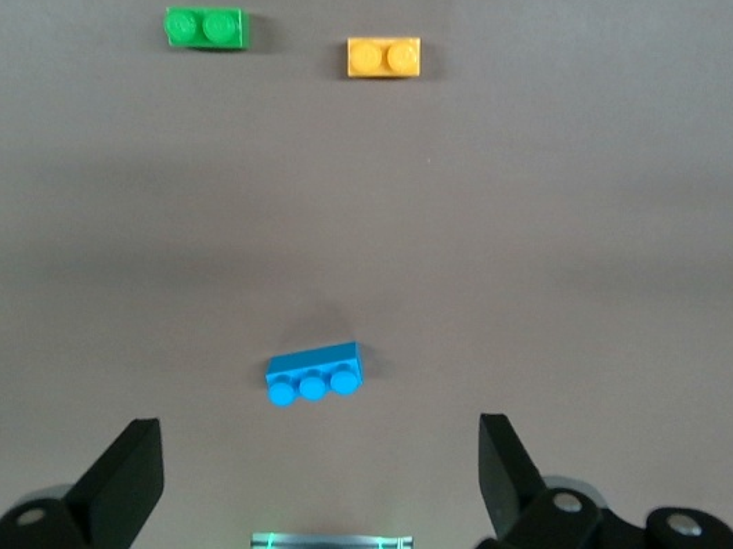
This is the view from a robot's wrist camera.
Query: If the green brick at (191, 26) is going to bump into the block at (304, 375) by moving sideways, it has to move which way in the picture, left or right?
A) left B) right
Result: B
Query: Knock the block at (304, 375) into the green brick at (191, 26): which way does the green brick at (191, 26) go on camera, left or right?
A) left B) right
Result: A
